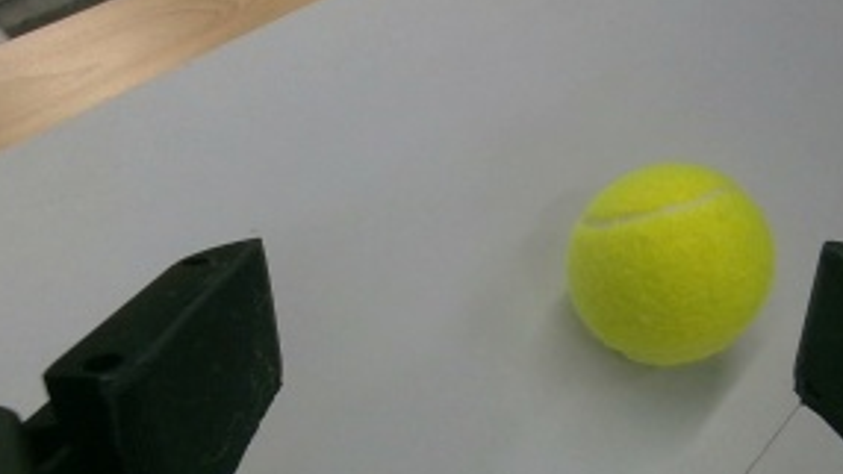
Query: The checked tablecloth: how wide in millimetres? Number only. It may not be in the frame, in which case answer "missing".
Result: missing
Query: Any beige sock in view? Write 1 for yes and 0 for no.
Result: 0
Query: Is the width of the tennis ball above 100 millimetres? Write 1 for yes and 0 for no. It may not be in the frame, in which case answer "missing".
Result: 0
